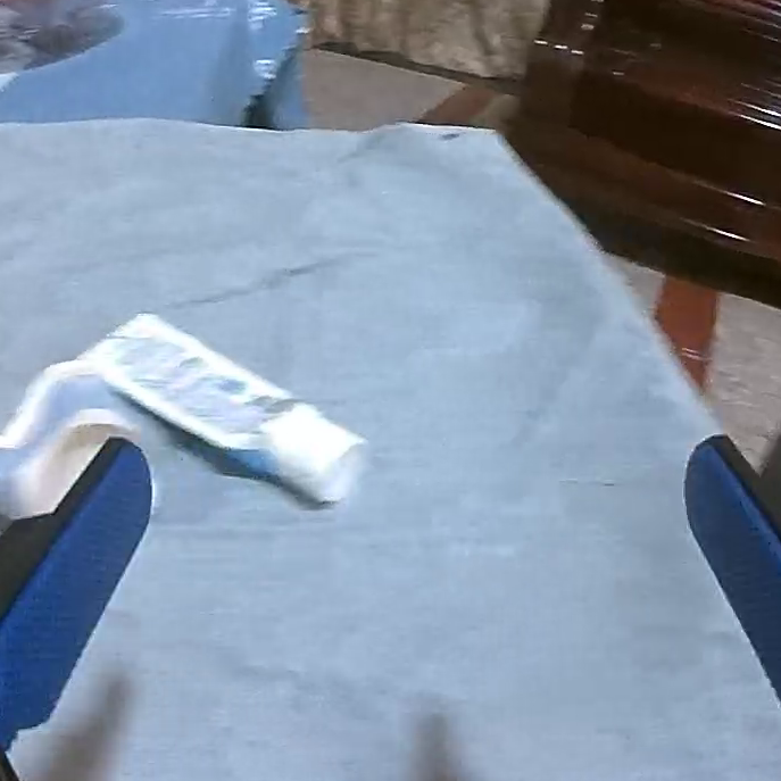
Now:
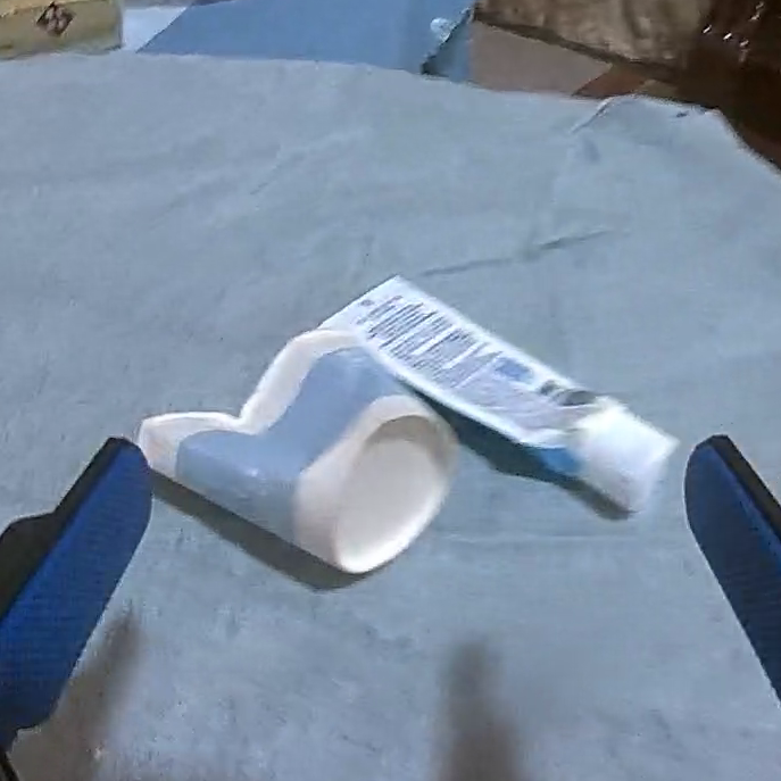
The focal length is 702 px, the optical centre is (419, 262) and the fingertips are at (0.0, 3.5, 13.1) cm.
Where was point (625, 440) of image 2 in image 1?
[309, 440]
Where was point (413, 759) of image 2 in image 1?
[136, 716]
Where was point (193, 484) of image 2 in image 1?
out of view
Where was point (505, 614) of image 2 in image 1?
[212, 592]
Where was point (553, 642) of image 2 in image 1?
[252, 616]
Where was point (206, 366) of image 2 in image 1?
out of view
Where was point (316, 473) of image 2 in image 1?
[28, 473]
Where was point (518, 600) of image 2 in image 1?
[225, 580]
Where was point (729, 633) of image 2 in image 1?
[419, 609]
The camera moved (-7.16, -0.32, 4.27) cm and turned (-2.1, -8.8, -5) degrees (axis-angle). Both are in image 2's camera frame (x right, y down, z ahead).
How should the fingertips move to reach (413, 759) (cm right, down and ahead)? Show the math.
In image 1: (136, 716)
Lens distortion: too large to triangulate
Estimated depth ≈ 14.7 cm
Right of the camera ≈ -0.2 cm
Down from the camera ≈ 12.8 cm
Offset = (right, down, depth) − fingertips = (-0.2, 12.8, 14.7) − (0.0, 3.5, 13.1) = (-0.2, 9.3, 1.6) cm
Is that point where the fingertips would close? no
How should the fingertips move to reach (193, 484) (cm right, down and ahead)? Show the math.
In image 1: out of view, so can't triangulate
Estimated depth ≈ 18.6 cm
Right of the camera ≈ -6.5 cm
Down from the camera ≈ 6.4 cm
Offset = (right, down, depth) − fingertips = (-6.5, 6.4, 18.6) − (0.0, 3.5, 13.1) = (-6.5, 2.9, 5.5) cm
Is that point where the fingertips would close? no
